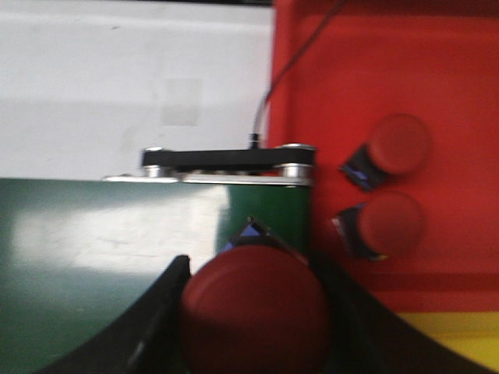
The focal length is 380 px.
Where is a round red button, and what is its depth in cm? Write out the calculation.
Pixel: (253, 312)
Edges: (182, 295), (325, 295)
Span in pixels = 325 - 182 = 143 px
Actual span ~ 3.3 cm
Depth = focal length * actual span / span in pixels = 380 * 3.3 / 143 = 8.8 cm
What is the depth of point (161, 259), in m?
0.226
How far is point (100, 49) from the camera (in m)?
0.328
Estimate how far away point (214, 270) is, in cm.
8.8
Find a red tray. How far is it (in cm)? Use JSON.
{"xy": [468, 77], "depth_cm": 32.1}
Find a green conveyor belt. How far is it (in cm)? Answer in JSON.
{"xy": [93, 264], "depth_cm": 22.5}
